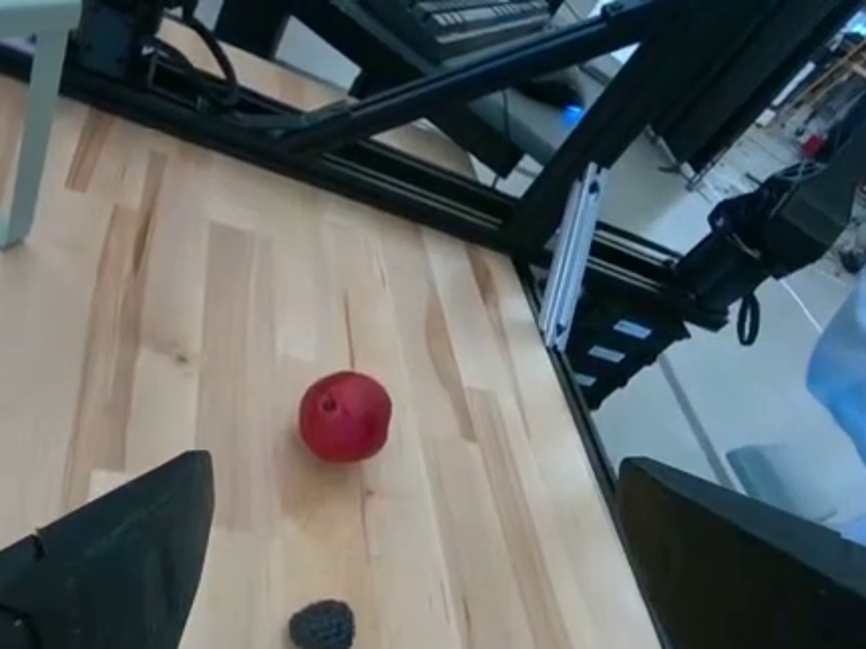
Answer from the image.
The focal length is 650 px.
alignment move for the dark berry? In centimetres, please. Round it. 3 centimetres to the left, 13 centimetres down
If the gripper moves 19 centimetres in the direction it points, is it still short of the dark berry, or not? no
